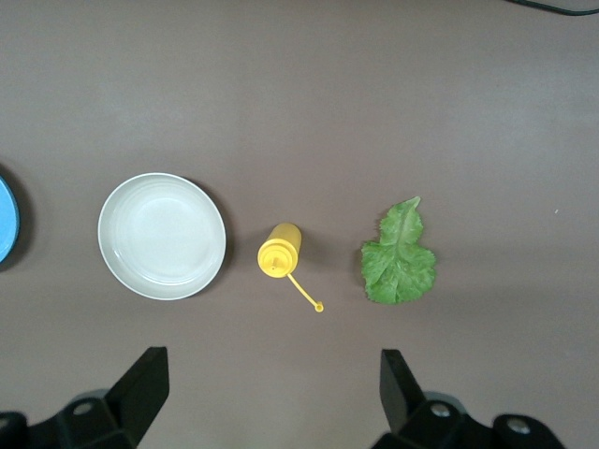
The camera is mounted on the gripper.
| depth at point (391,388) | 13.0 cm |
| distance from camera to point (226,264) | 57.7 cm |
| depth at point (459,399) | 60.0 cm |
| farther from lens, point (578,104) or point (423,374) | point (423,374) |
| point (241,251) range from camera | 57.2 cm |
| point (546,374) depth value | 58.7 cm |
